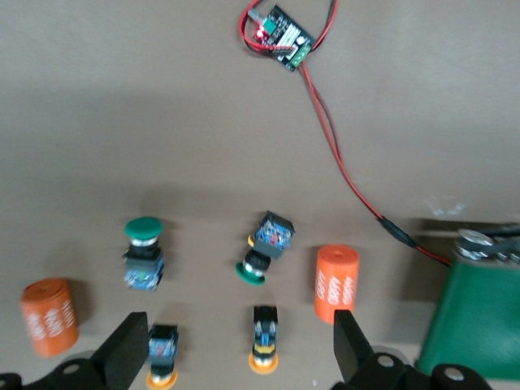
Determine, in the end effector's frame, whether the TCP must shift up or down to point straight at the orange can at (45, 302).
In the gripper frame, the vertical direction toward the orange can at (45, 302) is down.

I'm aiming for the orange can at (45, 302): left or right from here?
Left, as far as I can tell.

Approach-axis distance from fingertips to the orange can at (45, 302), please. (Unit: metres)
That'd be 0.178 m.

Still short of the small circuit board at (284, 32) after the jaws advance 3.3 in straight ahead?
Yes

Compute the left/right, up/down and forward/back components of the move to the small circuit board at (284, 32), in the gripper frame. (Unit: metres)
The gripper should go 0.030 m to the right, 0.202 m up and 0.138 m forward.

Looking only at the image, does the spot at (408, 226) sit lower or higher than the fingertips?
In the image, the spot at (408, 226) appears higher than the fingertips.

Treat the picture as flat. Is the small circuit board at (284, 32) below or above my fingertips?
The small circuit board at (284, 32) appears above the fingertips in the picture.

